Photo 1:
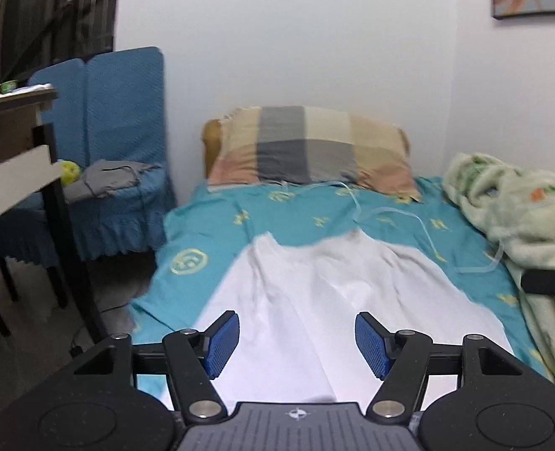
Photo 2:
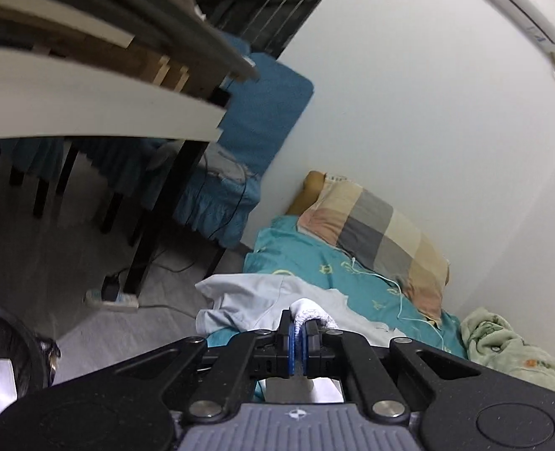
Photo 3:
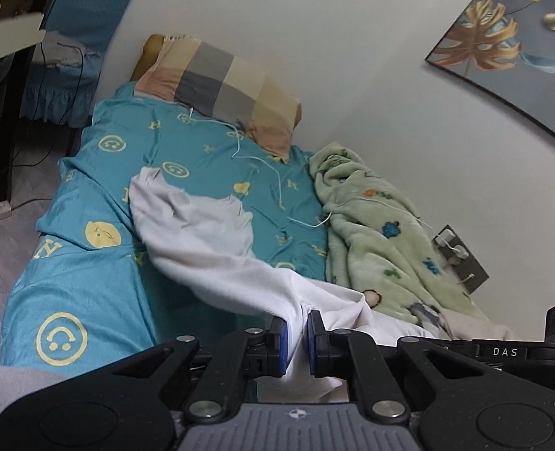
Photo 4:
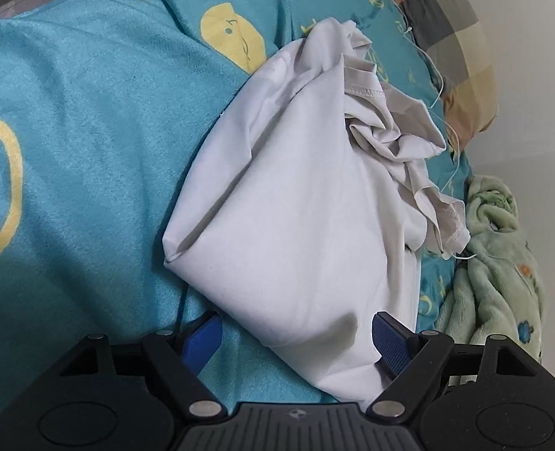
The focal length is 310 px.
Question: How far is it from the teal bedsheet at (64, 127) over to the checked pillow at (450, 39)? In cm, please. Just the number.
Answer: 108.2

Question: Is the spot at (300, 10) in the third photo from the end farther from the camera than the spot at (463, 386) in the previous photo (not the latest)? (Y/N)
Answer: Y

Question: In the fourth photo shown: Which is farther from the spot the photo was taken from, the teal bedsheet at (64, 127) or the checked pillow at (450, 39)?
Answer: checked pillow

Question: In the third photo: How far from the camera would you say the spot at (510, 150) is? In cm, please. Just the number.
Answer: 86.6

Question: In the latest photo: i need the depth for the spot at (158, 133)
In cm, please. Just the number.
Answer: 15.2

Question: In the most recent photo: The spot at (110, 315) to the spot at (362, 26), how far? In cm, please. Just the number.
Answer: 53.5

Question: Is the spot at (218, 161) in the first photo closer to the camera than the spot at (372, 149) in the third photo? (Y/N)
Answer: Y

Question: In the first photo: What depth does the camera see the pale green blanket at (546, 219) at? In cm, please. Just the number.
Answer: 43.6

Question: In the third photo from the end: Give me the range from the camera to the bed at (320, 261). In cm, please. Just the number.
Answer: 93.5

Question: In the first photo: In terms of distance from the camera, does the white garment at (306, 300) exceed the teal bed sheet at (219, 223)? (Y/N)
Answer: N

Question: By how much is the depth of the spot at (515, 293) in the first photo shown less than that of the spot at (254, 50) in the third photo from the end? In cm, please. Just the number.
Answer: 89.1

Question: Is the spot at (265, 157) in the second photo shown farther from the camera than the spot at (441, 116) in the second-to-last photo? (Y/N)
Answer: Y

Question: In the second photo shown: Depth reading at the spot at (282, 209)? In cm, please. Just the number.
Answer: 154.5

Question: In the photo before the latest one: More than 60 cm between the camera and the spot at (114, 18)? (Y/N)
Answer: Y

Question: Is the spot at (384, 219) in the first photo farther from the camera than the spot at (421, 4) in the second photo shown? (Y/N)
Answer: N

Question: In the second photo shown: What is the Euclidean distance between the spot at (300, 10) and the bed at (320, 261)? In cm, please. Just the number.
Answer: 133.6

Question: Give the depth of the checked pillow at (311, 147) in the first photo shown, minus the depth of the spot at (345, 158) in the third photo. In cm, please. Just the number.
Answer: -20.1

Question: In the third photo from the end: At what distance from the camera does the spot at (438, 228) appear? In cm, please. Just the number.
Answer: 145.2

